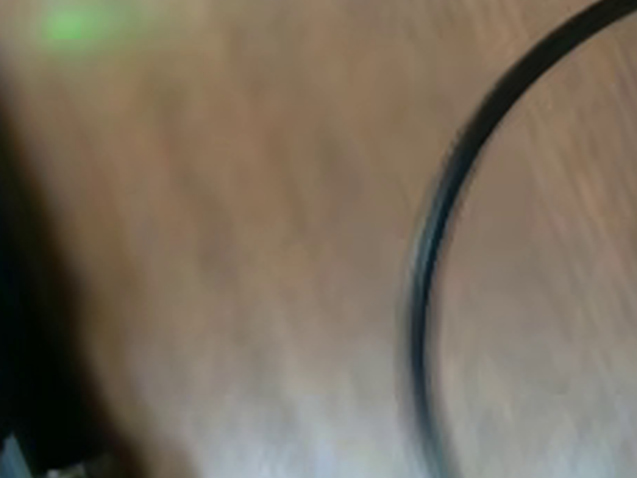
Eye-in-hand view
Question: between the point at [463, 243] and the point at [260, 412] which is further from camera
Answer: It would be the point at [260, 412].

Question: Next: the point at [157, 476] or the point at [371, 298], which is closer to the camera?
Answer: Closer: the point at [371, 298]

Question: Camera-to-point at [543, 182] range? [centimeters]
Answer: About 14cm.

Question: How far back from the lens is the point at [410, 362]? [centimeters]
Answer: It's about 17cm away.

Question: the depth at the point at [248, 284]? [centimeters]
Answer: It's roughly 20cm from the lens.

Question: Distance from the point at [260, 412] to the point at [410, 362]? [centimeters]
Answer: The distance is about 5cm.

